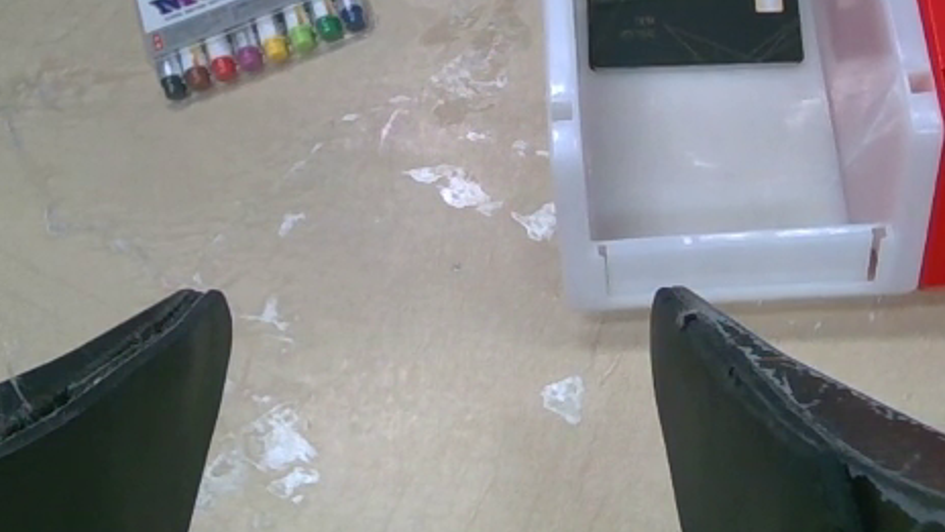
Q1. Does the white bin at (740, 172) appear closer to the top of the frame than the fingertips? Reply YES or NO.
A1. YES

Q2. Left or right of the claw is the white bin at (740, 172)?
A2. right

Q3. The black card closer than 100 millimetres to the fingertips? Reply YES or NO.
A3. NO

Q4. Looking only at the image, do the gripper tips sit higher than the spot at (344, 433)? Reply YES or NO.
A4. YES

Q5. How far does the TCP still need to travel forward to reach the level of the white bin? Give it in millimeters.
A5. 150

